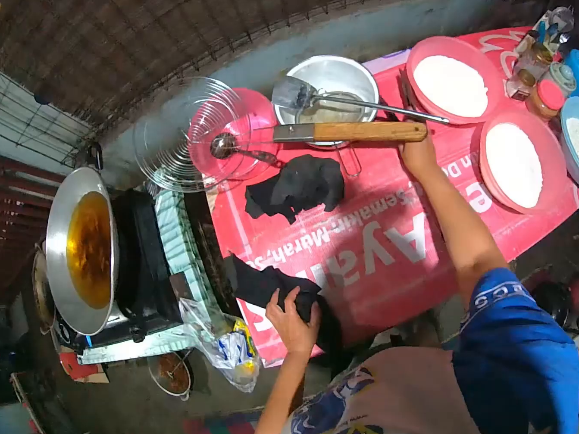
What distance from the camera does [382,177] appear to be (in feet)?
1.781

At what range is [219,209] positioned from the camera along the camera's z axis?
0.628 meters

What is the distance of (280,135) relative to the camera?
49.6 centimetres

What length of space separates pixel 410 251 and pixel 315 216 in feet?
0.705

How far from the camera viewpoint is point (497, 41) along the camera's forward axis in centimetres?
48.7

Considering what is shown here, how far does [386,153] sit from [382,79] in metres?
0.197

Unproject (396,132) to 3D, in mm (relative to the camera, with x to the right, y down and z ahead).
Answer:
(185, -148, 423)

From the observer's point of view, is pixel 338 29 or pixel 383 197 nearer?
pixel 383 197

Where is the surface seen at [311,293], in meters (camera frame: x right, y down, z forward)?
(0.042, 0.159, 0.531)

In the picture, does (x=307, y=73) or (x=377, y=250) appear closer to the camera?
(x=377, y=250)

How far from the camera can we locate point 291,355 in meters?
0.459

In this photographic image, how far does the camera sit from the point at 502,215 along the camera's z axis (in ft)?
1.474

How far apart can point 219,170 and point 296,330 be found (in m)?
0.414

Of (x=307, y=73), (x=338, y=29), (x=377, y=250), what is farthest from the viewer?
(x=338, y=29)

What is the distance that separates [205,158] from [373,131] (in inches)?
16.98

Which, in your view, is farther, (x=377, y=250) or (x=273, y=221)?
(x=273, y=221)

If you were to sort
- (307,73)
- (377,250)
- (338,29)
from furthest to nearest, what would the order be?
(338,29), (307,73), (377,250)

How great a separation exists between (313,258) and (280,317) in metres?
0.144

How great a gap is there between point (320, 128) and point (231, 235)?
312 mm

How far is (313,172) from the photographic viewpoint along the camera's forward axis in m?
0.553

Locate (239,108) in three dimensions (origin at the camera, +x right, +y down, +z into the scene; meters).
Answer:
(-0.113, -0.234, 0.541)

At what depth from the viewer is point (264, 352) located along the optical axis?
53.4cm

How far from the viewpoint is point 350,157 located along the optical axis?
0.562 m
